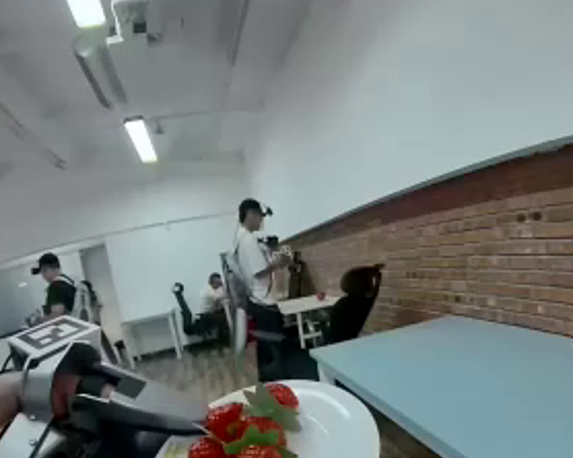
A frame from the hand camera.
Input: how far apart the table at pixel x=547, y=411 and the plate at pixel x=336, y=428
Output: 0.64 meters
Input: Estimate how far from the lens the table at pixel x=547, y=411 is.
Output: 0.45 meters
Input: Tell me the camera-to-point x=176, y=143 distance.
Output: 4.57 meters
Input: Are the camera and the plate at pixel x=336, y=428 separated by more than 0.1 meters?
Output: Yep
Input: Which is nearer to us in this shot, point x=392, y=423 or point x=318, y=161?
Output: Point x=392, y=423
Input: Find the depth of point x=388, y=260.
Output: 1.98 meters
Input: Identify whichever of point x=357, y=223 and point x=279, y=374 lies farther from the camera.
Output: Point x=357, y=223
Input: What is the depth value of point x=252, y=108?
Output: 3.95 meters
